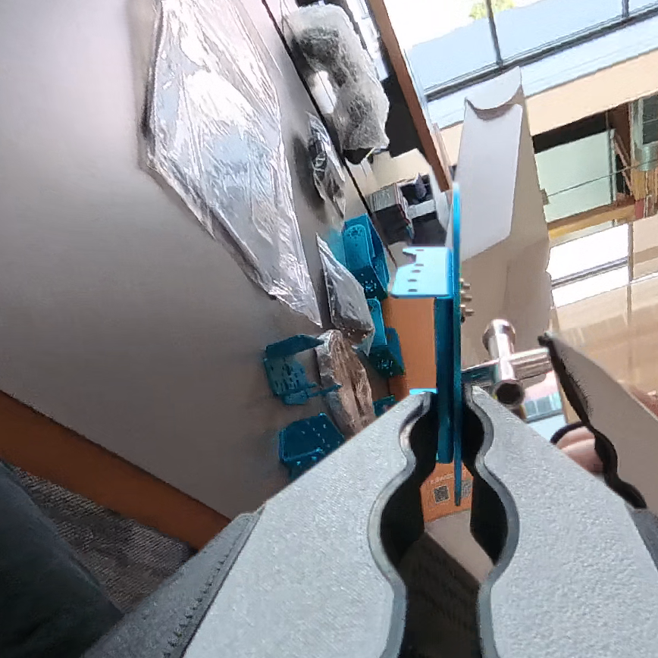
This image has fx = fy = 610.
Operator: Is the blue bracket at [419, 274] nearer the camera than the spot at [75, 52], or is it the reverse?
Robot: The closer one is the blue bracket at [419, 274].
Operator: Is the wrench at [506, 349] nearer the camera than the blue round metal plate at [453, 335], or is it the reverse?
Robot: The closer one is the blue round metal plate.
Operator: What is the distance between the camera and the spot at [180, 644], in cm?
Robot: Roughly 7.4 centimeters.
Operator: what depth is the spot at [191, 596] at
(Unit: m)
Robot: Close to 0.081 meters.
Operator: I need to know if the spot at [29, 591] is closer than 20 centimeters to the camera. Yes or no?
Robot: no
